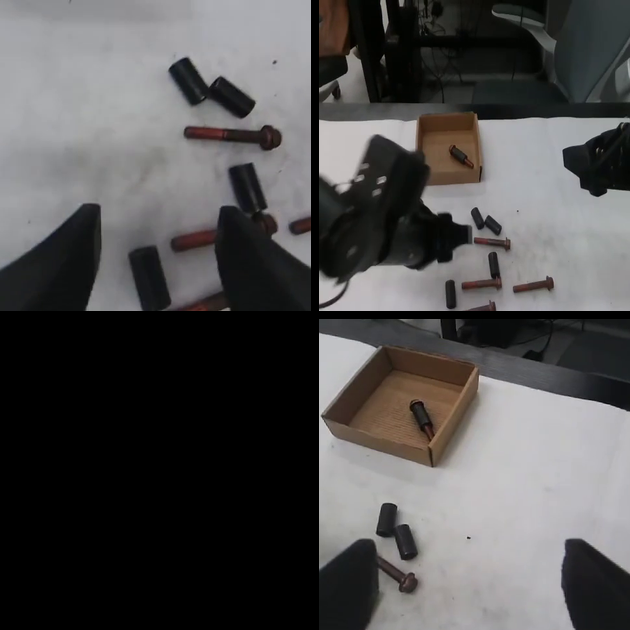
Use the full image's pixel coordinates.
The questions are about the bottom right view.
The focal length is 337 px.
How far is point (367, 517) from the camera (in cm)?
38.6
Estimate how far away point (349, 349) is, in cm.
57.1
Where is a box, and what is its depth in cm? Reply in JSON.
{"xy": [376, 436], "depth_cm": 40.9}
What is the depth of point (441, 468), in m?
0.421
